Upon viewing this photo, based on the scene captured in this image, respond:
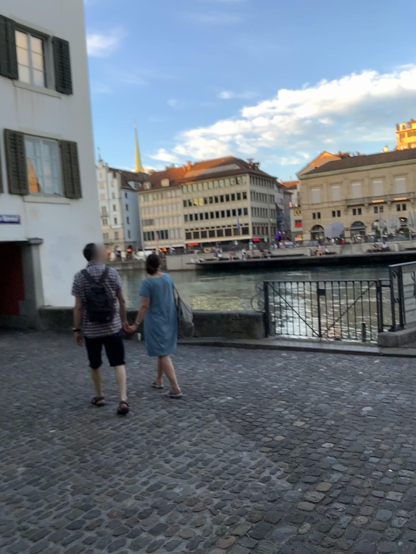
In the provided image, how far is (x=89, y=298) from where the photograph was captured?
457 cm

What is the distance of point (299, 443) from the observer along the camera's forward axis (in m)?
3.54

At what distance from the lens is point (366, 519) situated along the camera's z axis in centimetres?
247

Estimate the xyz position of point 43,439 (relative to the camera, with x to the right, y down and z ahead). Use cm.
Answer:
(-138, 142, 393)

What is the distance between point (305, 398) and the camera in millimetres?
4727

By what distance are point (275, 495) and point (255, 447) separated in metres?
0.74

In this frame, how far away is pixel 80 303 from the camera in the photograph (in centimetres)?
460

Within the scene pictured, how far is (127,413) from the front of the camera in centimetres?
450

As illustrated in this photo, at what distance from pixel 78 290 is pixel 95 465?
1.79 metres

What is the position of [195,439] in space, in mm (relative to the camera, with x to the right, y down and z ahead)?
(-97, 1358, 3744)

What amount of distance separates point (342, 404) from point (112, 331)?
234 cm

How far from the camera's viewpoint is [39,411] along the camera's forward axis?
4742 mm

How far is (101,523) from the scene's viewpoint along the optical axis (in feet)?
8.40

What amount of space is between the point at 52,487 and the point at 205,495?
3.40 feet

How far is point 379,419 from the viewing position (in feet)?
13.0

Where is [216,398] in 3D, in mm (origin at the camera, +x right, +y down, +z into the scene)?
(102, 1344, 4902)
